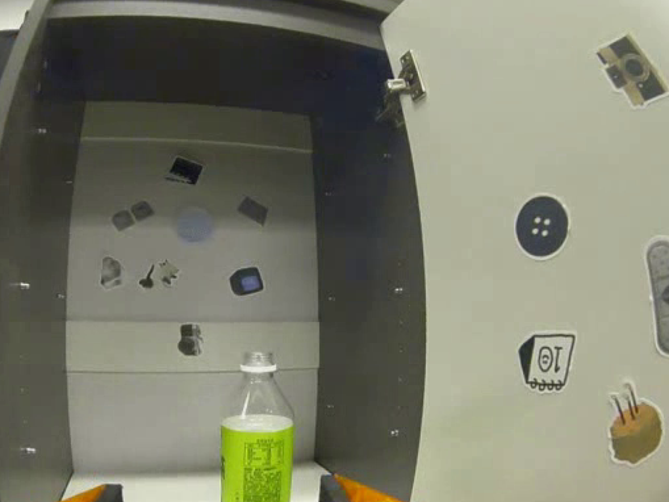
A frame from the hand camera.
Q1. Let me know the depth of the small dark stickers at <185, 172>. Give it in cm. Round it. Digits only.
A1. 60

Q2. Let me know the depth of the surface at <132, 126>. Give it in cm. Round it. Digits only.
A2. 58

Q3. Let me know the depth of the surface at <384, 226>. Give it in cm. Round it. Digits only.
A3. 48

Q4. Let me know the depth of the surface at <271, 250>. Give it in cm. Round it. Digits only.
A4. 62

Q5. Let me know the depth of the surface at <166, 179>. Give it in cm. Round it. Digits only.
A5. 58

